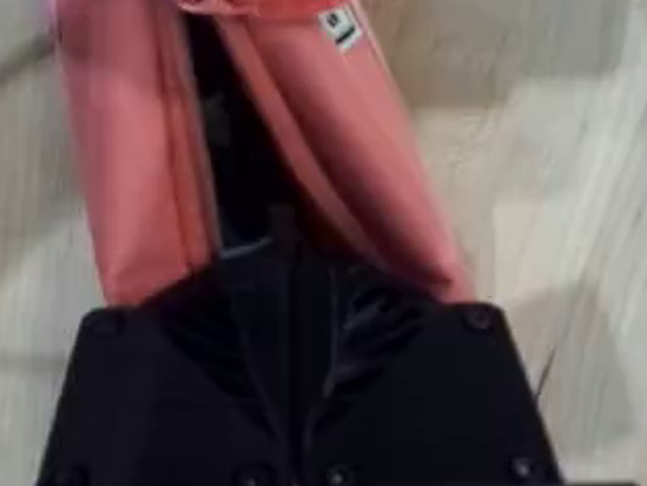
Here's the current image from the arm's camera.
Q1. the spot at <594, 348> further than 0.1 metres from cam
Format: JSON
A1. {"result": true}

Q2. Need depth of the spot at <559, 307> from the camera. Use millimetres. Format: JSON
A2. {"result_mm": 270}

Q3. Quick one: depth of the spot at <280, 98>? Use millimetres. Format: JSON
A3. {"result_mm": 179}

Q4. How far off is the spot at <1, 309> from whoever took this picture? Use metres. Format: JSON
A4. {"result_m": 0.263}

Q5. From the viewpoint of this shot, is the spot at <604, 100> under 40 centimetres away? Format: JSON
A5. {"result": true}

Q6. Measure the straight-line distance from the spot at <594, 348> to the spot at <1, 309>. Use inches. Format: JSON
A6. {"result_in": 8.3}

